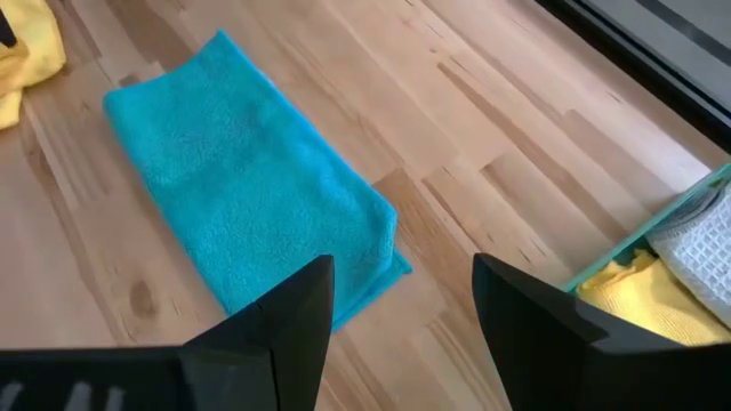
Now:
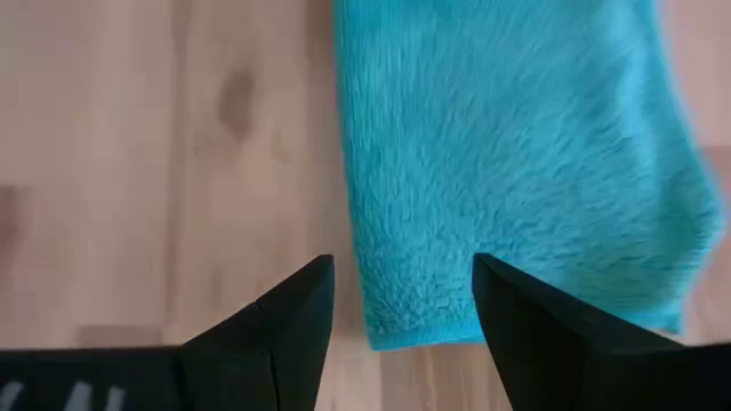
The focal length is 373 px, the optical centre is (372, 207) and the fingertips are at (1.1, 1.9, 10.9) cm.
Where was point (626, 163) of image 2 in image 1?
[343, 212]
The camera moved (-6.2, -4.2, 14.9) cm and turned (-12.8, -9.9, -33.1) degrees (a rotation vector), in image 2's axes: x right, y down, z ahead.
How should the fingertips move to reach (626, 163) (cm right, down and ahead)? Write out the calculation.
Match in image 1: (343, 212)
Lens distortion: small
Corrected for the turn = (343, 212) rotated by (12.8, 9.9, 33.1) degrees = (430, 133)
Shift in x = 430 - 626 = -196 px
Pixels from centre = 430 - 372 = 58 px
Depth = (focal length × move right - pixels from centre × move ahead) / shift = (373 × (-6.2) - 58 × 14.9) / (-196) = (-2312.6 - 864.2) / (-196) = -3176.8 / (-196) = 16.2 cm
Right of the camera ≈ 11.2 cm
Down from the camera ≈ -1.9 cm
From the fingertips = (right, down, depth) - fingertips = (11.2, -1.9, 16.2) - (1.1, 1.9, 10.9) = (10.1, -3.8, 5.3) cm
Would the fingertips close on that exact spot? no
